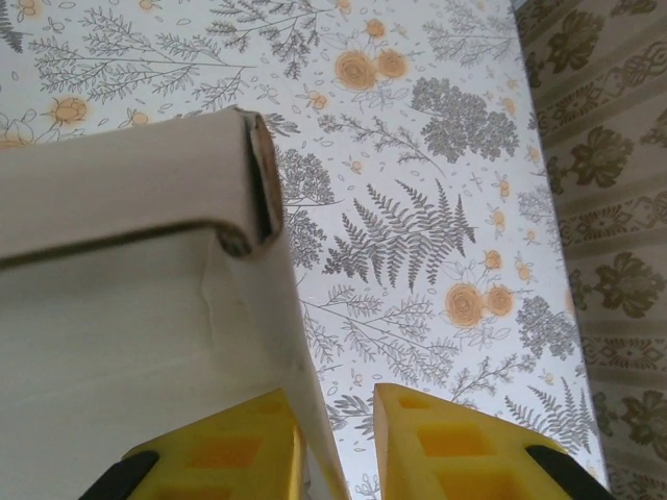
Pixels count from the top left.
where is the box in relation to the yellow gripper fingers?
one wall of the box is between the two yellow gripper fingers.
What's the range from the camera to the spot @ <610, 208>? A rough figure will do.
17 in
is the surface at <150, 52> further away than 30 in from cam
Return a boolean.
false
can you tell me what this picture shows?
a yellow two-fingered gripper is around the edge of an open cardboard box, over a white surface printed with grey ferns and orange flowers, with a brownish patterned fabric or wallpaper off to the right.
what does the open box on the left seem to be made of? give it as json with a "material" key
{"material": "cardboard"}
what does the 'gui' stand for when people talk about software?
graphical user interface
Using depth, how far is the spot @ <610, 208> from the surface at <627, 318>? A rough figure will do.
5 in
